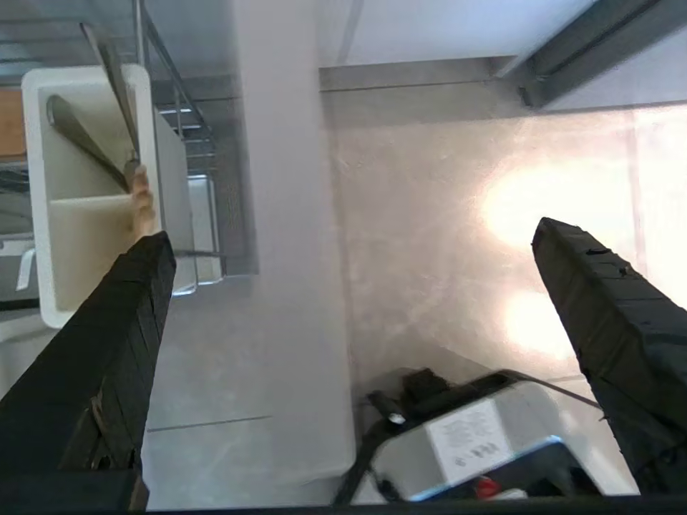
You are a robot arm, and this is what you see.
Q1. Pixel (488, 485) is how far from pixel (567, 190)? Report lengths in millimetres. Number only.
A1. 567

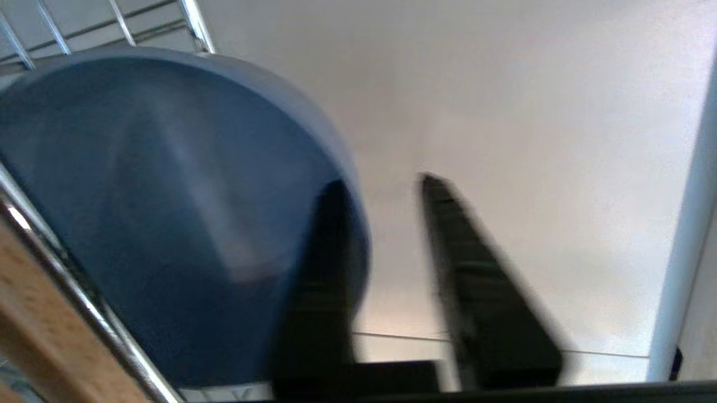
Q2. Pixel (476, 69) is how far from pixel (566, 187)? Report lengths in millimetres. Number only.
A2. 98

